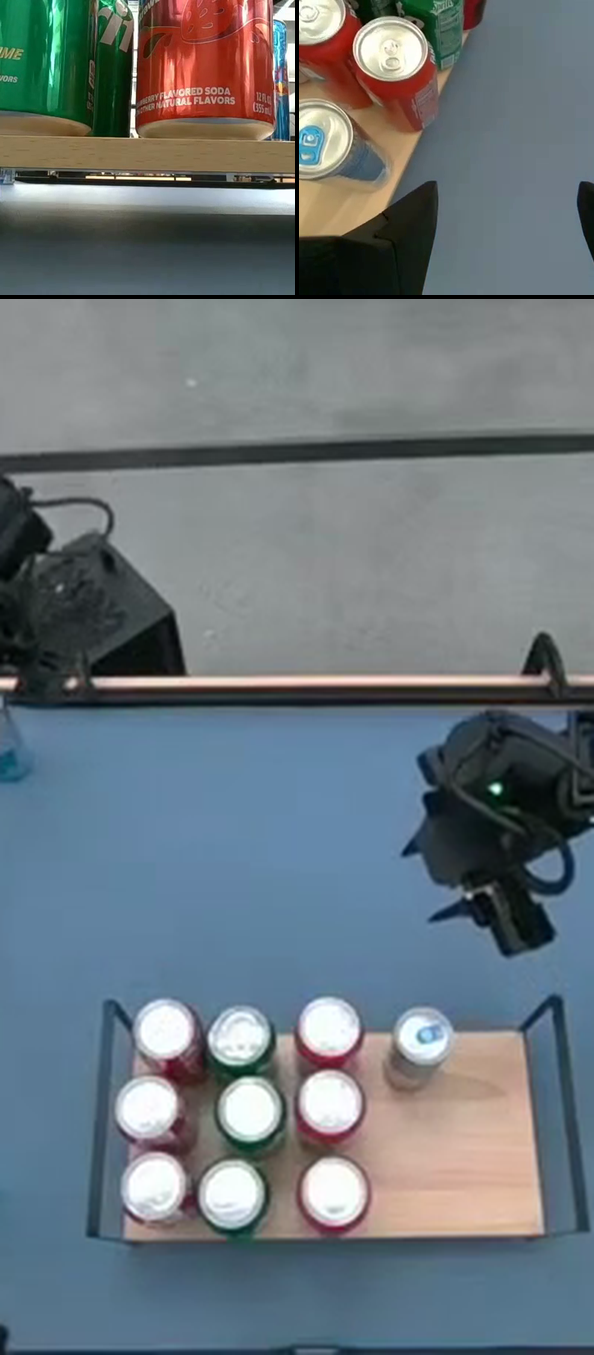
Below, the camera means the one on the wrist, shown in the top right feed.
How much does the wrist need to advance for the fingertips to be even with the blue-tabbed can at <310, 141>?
Approximately 5.7 cm.
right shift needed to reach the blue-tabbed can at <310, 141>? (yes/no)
no
